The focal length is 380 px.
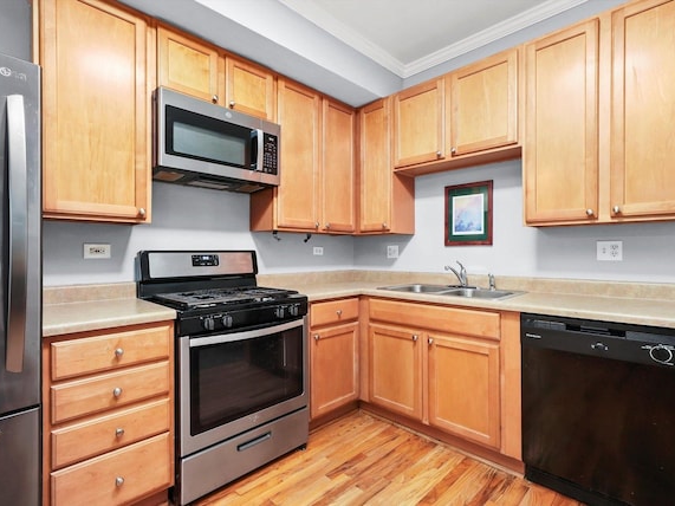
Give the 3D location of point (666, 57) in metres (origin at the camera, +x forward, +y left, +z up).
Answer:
(1.76, -1.53, 0.91)

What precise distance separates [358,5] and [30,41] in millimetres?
1774

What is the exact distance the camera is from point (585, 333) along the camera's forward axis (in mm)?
1685

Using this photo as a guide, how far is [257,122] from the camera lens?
2.31m

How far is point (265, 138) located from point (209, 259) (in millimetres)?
835

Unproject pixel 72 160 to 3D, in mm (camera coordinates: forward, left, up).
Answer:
(1690, 1194, 418)

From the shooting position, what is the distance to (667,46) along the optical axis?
1760 millimetres

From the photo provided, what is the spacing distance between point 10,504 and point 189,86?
192 centimetres

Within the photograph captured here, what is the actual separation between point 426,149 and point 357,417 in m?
1.93

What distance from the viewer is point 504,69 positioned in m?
2.24

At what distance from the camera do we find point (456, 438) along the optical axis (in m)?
2.22

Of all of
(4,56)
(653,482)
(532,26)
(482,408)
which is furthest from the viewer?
(532,26)

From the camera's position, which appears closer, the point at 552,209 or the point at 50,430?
the point at 50,430

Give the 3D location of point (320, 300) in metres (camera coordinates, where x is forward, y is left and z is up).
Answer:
(2.37, 0.10, -0.30)

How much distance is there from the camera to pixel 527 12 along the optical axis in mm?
2407

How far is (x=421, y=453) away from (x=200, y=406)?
1.28 metres

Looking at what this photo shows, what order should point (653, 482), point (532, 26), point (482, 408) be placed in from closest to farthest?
point (653, 482) < point (482, 408) < point (532, 26)

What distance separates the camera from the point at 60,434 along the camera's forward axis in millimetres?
1381

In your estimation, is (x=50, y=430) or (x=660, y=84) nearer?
(x=50, y=430)

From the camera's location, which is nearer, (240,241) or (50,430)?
(50,430)

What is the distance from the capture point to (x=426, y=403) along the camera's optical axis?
229cm

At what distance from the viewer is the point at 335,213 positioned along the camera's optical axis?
288cm

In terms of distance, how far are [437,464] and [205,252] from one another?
183 cm
